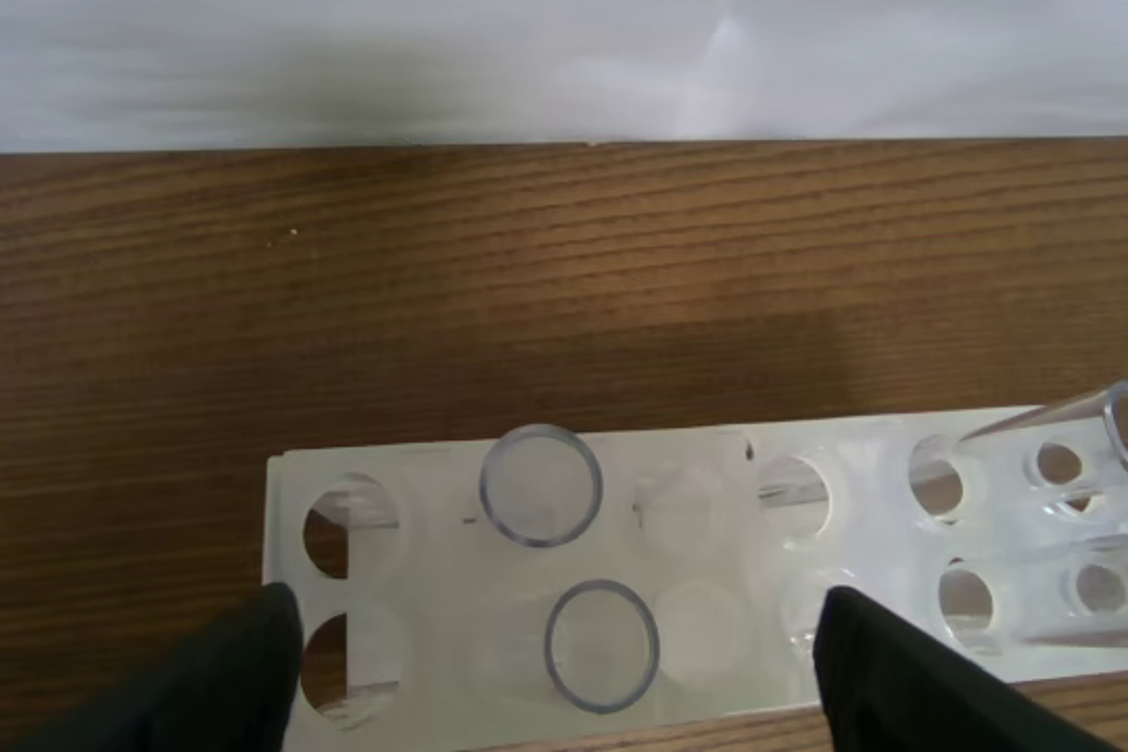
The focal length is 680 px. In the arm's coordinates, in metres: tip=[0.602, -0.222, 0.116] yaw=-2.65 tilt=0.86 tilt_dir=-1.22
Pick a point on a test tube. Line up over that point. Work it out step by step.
Test tube: at (542, 483)
Going straight down, the gripper lands at: (537, 632)
Gap right in the image ≈ -0.001 m
Gap up in the image ≈ 0.028 m
Image right, in the arm's axes = (cos(yaw), sin(yaw)) = (cos(-2.65), sin(-2.65)) = (-0.882, -0.472)
Image up, in the arm's axes = (-sin(yaw), cos(yaw)) = (0.472, -0.882)
Move = gap right × image right + gap up × image up = -0.001 × (-0.882, -0.472) + 0.028 × (0.472, -0.882) = (0.014, -0.024) m
New position = tip + move = (0.602, -0.222) + (0.014, -0.024) = (0.616, -0.246) m
Length of the move = √(0.014² + (-0.024)²) = 0.028 m
Lined up before the move (within 0.02 m)? 0.028 ≥ 0.02, so no
